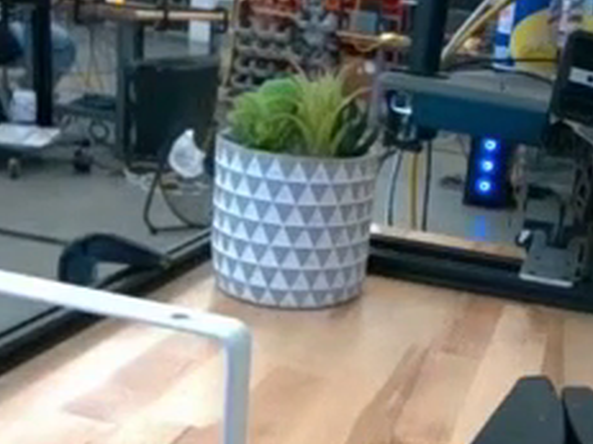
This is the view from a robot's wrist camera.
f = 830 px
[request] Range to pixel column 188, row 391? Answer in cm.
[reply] 45.0 centimeters
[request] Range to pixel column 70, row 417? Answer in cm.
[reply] 42.7 centimeters
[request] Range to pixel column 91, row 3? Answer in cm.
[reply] 433.8 centimeters
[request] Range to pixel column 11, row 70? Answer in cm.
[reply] 443.6 centimeters
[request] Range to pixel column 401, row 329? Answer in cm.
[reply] 54.6 centimeters
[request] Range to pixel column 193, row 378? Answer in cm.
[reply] 46.4 centimeters
